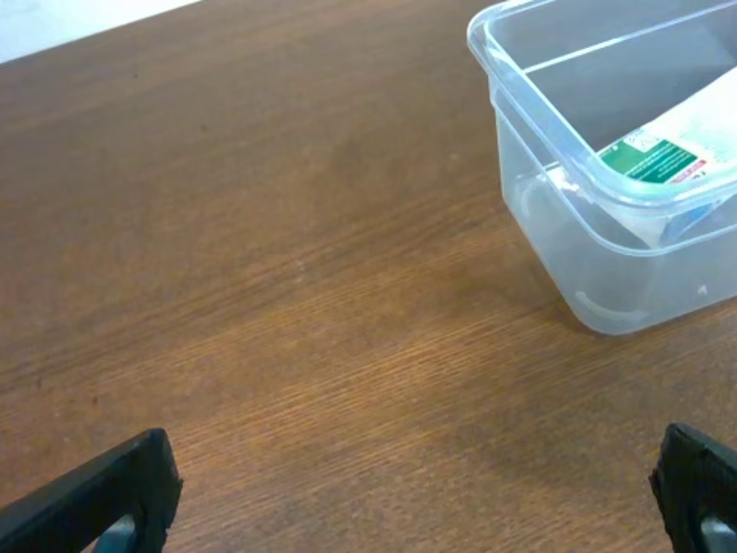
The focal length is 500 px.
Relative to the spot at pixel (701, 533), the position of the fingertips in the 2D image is higher.
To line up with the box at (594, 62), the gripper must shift right.
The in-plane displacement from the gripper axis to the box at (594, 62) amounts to 8.7 cm to the right and 6.0 cm up.
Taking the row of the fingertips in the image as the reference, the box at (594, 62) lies above it.
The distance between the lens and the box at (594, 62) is 24.5 cm.
